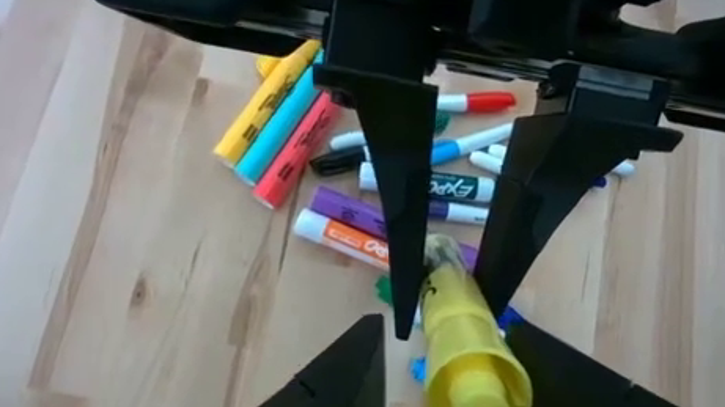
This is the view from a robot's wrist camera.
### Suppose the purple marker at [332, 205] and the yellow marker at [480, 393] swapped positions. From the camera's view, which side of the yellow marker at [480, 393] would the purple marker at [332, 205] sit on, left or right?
right

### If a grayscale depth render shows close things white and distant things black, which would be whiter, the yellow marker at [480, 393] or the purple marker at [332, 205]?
the yellow marker

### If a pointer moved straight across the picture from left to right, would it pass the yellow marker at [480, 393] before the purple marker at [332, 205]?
no

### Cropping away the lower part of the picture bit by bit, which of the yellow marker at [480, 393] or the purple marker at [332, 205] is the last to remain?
the purple marker

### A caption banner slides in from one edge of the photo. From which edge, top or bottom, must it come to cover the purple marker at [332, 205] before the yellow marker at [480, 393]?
top

